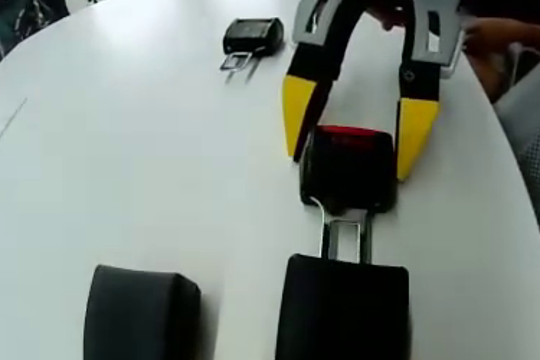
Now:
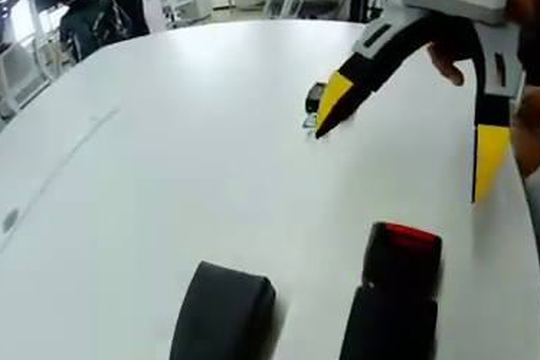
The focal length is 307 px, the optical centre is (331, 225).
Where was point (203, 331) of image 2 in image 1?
[115, 359]
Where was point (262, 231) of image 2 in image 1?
[176, 205]
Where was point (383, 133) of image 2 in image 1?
hidden
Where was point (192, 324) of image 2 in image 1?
[100, 351]
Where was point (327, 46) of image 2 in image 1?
out of view
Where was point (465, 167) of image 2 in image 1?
hidden
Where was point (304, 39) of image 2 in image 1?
out of view
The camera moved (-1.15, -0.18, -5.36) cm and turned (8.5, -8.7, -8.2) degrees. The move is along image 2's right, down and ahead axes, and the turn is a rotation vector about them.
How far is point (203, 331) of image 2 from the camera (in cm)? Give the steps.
Same point in image 1: (115, 359)
Lens distortion: too large to triangulate
Depth: about 15.2 cm
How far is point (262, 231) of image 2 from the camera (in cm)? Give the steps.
Same point in image 1: (176, 205)
Lens distortion: too large to triangulate
Depth: about 22.7 cm
